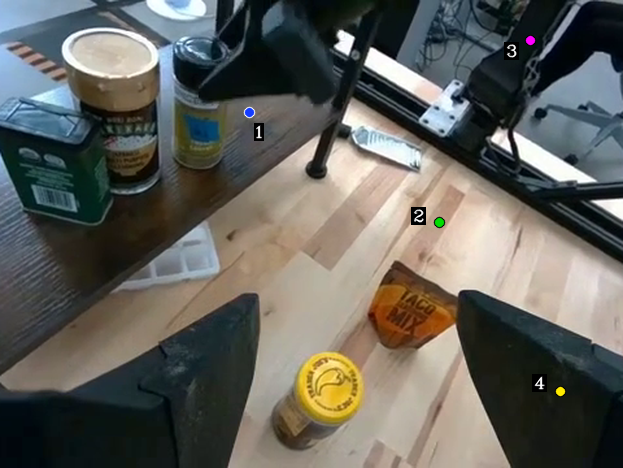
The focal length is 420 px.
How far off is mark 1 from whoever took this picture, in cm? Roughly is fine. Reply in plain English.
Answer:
Along the camera's viewing axis, mark 1 is 45 cm out.
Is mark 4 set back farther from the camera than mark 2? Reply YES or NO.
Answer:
NO.
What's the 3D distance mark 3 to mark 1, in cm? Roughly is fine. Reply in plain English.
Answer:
The distance separating mark 3 and mark 1 is roughly 36 cm.
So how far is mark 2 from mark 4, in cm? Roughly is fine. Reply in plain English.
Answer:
distance from mark 2 to mark 4 is roughly 54 cm
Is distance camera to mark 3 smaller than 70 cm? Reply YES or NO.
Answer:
YES.
